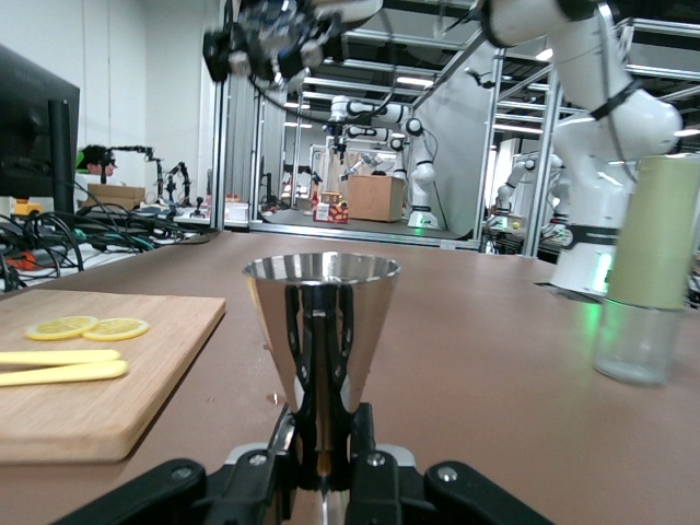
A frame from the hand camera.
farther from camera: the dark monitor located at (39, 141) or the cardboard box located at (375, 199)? The cardboard box sits farther back.
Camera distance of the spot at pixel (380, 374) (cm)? 41.0 cm or so.
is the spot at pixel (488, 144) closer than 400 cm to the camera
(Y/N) Y
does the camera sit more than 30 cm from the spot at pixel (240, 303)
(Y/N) Y
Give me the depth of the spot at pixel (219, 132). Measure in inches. I'd estimate 58.8 in.
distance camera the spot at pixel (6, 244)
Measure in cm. About 71.7 cm.
